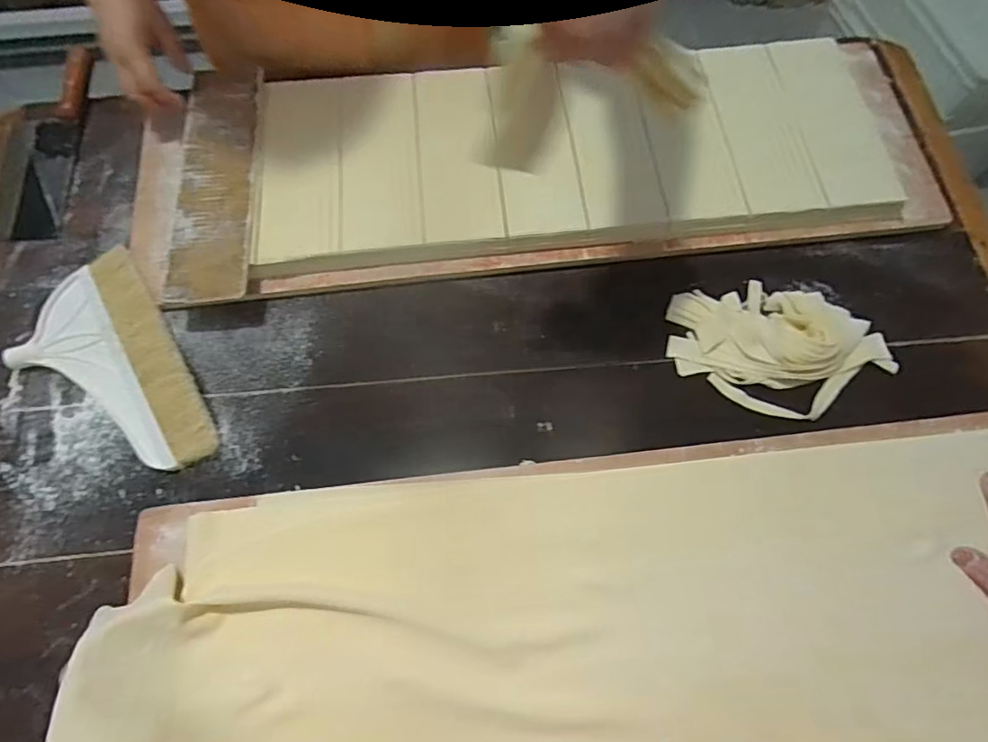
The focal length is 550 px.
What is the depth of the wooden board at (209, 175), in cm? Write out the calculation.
Endpoints: (232, 80), (203, 303)
Real size ≈ 26.7 cm
Apparent size = √((232 - 203)² + (303 - 80)²) = 225 px
Depth = focal length × real size / apparent size = 550 × 26.7 / 225 = 65.3 cm
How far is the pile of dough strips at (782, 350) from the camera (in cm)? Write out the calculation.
Endpoints: (665, 319), (898, 364)
Real size ≈ 26.4 cm
Apparent size = √((898 - 665)² + (364 - 319)²) = 237 px
Depth = focal length × real size / apparent size = 550 × 26.4 / 237 = 61.3 cm
